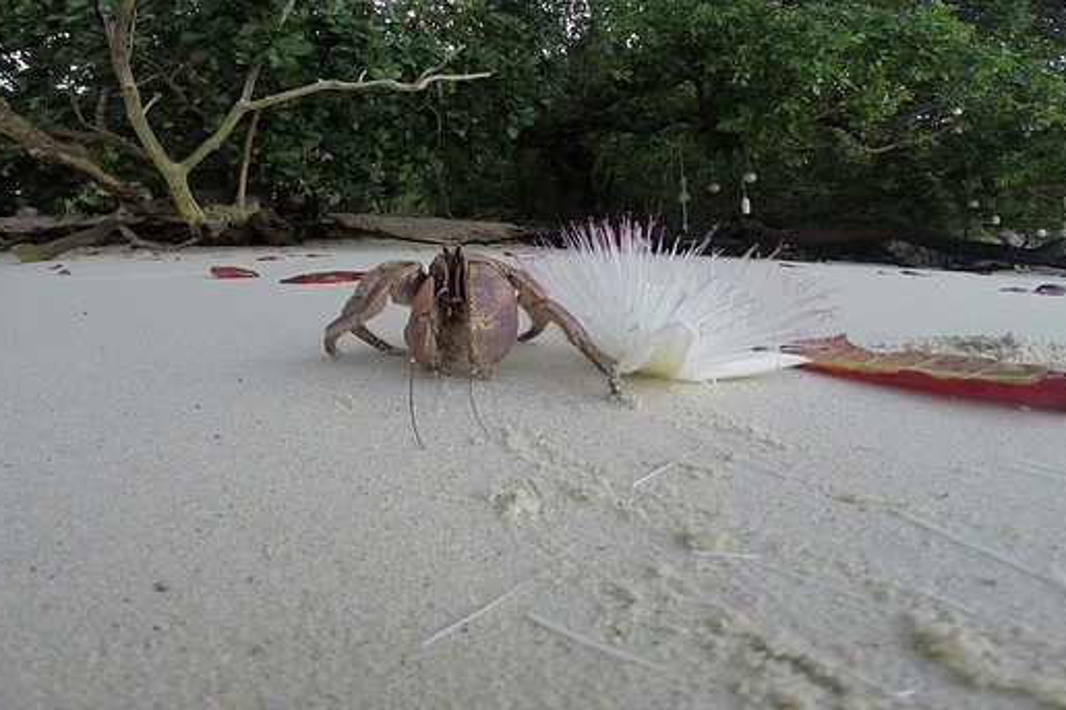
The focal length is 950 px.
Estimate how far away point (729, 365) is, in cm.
34.0
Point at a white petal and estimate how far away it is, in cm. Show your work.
Location: (742, 367)
Opposite edges: (671, 377), (806, 359)
Size in the image = √((806 − 671)² + (377 − 359)²) = 136 px
True size ≈ 4.9 cm
Distance = focal length × true size ÷ size in the image = 950 × 4.9 ÷ 136 = 34.2 cm
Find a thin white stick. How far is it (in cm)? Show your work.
Location: (973, 545)
Opposite edges: (886, 510), (1054, 582)
Size in the image = √((1054 − 886)² + (582 − 510)²) = 183 px
True size ≈ 4.0 cm
Distance = focal length × true size ÷ size in the image = 950 × 4.0 ÷ 183 = 20.8 cm
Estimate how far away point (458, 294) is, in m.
0.34
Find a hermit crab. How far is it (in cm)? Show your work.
Location: (460, 313)
Opposite edges: (348, 299), (611, 361)
Size in the image = √((611 − 348)² + (361 − 299)²) = 270 px
True size ≈ 9.6 cm
Distance = focal length × true size ÷ size in the image = 950 × 9.6 ÷ 270 = 33.8 cm
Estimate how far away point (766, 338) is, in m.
0.35
